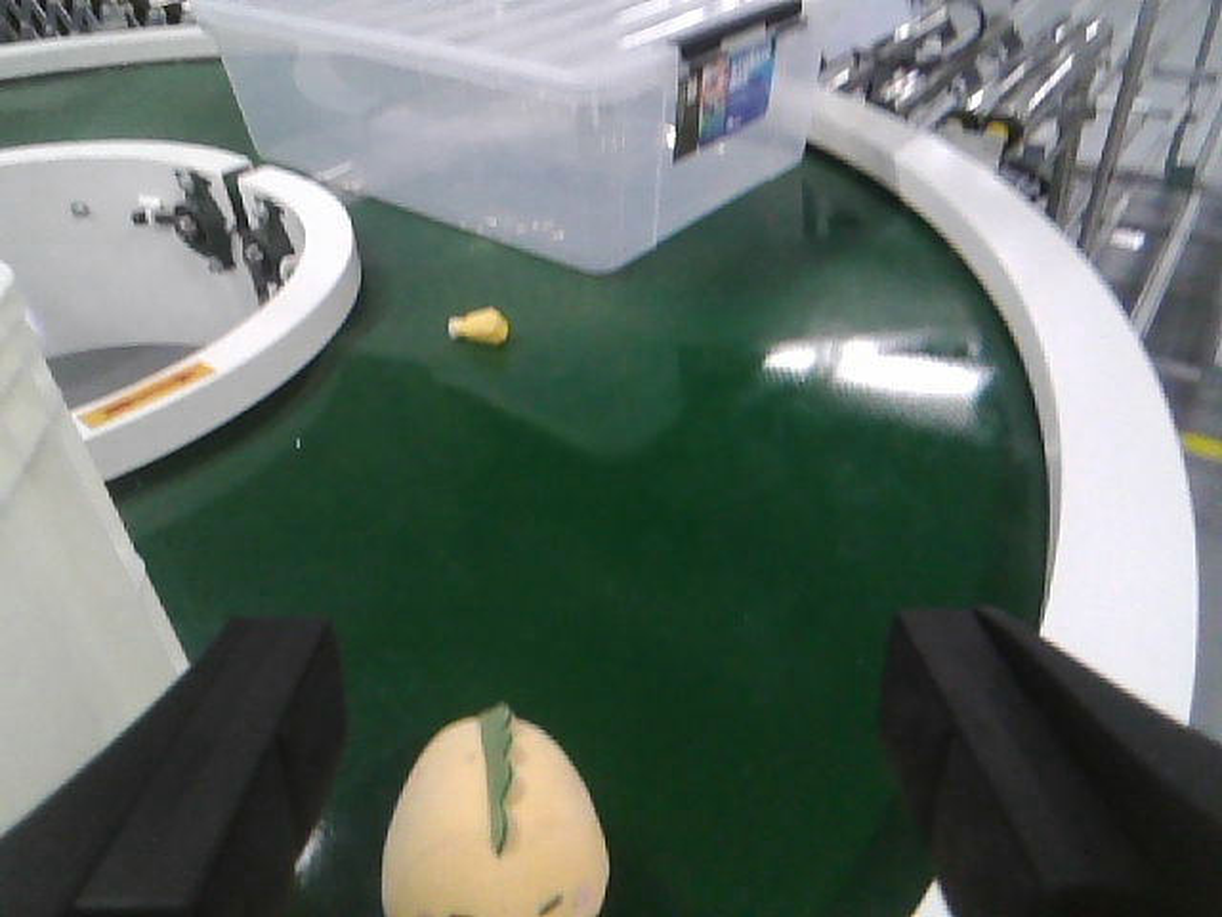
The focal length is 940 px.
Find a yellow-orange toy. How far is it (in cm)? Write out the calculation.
Position in the image: (482, 327)
Opposite edges: (447, 325), (508, 325)
Size in the image = 508 − 447 = 61 px
Real size ≈ 4.8 cm
Depth = focal length × real size / size in the image = 940 × 4.8 / 61 = 74.0 cm
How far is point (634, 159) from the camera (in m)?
0.750
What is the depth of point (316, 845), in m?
0.378
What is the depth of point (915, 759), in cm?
10.9
